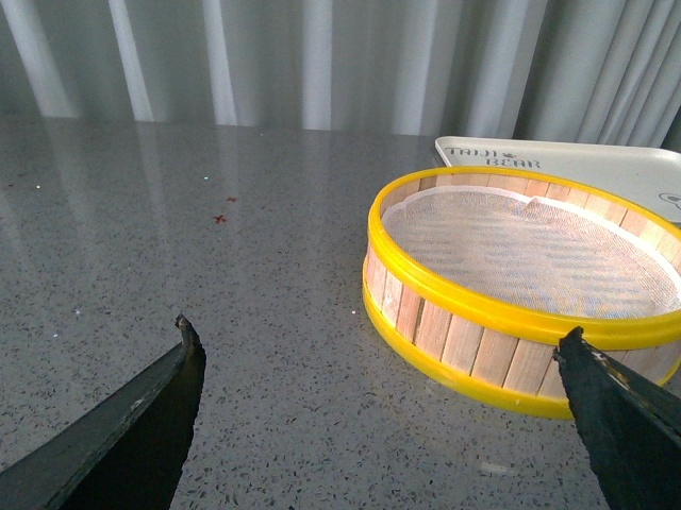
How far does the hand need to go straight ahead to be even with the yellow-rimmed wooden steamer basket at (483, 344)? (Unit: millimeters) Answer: 93
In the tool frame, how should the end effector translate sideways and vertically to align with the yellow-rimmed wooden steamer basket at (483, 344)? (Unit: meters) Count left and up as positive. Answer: -0.067, -0.080
